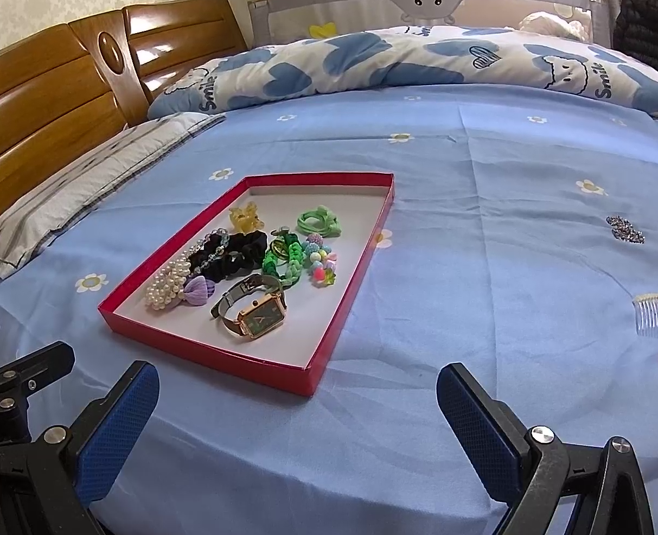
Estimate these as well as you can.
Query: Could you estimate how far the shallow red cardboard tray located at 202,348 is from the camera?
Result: 204 millimetres.
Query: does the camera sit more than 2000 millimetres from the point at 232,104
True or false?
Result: False.
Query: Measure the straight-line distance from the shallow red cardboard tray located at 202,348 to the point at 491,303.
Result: 212 millimetres.
